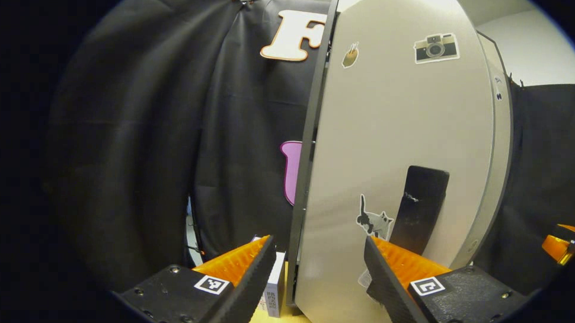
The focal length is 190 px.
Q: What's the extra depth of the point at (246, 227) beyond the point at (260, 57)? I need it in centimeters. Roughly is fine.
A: The point at (246, 227) sits 10 cm further back.
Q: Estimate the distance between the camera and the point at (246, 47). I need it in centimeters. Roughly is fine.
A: I'd estimate 60 cm.
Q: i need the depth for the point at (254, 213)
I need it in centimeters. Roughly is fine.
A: Close to 70 cm.
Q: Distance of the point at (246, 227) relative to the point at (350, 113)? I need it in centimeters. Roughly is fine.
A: They're about 66 cm apart.
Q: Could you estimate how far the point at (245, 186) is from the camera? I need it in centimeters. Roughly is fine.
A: 68 cm, roughly.
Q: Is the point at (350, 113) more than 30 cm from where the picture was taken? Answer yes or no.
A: no
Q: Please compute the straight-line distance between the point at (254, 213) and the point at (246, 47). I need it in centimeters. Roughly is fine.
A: Looks like 73 cm.
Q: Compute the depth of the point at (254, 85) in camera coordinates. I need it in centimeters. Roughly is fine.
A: The depth is 63 cm.
